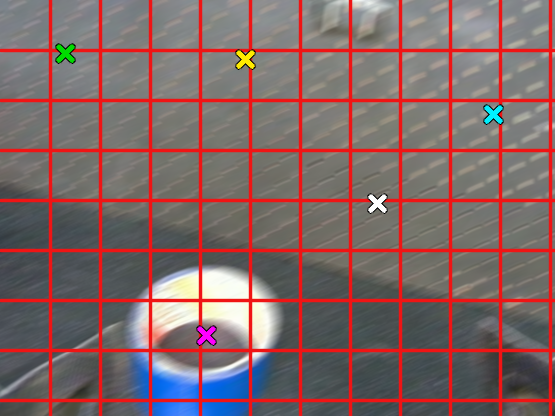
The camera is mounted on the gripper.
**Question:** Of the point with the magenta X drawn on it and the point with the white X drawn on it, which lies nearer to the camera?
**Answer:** The point with the magenta X drawn on it

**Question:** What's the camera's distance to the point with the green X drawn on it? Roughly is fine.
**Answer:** 348 millimeters

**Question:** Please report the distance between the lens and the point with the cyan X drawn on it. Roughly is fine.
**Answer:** 289 millimeters

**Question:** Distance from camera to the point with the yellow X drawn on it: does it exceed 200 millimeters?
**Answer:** Yes

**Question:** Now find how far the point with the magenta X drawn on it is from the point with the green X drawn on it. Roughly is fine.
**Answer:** 277 millimeters

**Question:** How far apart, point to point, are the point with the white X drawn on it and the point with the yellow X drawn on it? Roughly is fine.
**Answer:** 168 millimeters

